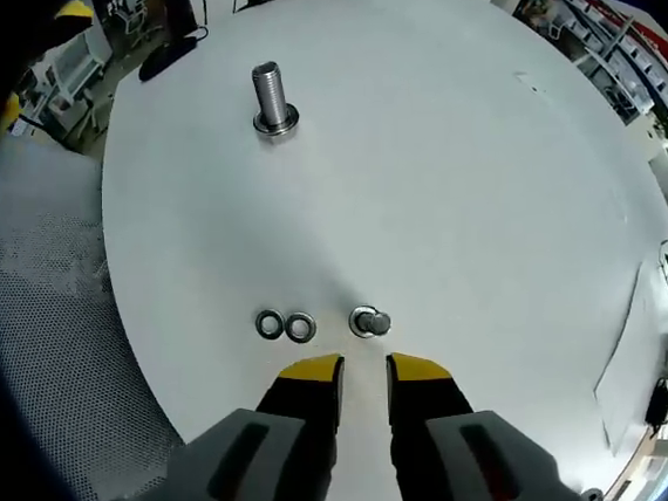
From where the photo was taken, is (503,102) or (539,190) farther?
(503,102)

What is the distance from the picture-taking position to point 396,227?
167 mm

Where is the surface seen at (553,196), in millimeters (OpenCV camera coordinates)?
(227, -57, 178)

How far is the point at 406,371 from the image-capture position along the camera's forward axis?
3.35 inches

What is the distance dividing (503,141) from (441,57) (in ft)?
0.511

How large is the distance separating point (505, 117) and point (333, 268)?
0.261 metres

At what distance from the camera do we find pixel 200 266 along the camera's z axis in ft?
0.526

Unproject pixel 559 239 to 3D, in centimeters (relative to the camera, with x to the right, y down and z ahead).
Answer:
(21.6, -1.0, 16.5)

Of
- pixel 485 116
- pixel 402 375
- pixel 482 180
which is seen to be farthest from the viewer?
pixel 485 116

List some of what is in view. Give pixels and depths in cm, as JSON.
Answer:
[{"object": "threaded stud", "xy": [272, 95], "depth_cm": 14.5}, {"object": "white table", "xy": [455, 156], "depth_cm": 18.5}]

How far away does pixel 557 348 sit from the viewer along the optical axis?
139mm

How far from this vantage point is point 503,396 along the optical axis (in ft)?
0.433

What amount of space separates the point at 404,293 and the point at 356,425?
0.314 feet

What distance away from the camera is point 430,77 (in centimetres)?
21.7

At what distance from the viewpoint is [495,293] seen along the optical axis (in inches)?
6.06

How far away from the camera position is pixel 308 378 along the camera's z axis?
0.277 ft

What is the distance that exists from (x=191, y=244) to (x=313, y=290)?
100mm

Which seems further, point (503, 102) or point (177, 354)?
point (503, 102)
